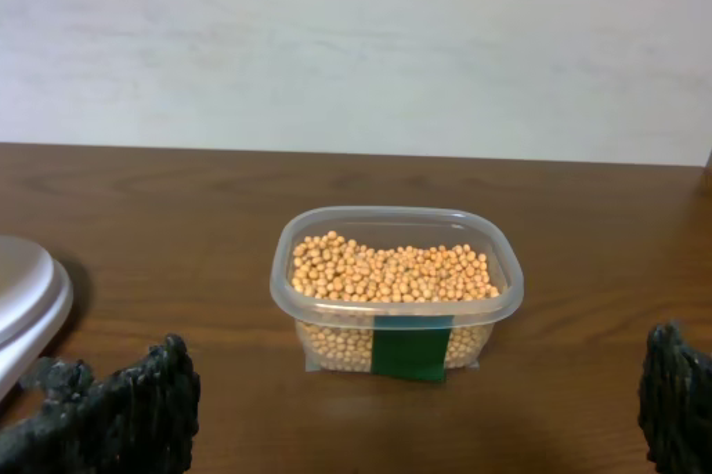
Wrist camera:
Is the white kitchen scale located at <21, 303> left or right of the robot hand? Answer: left
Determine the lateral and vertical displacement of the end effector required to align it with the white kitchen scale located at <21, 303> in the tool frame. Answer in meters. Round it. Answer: 0.24 m to the left / 0.09 m down
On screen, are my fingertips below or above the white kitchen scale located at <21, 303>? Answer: below
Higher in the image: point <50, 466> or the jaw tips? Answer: the jaw tips
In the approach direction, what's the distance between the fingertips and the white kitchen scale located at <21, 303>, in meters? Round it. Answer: approx. 0.16 m
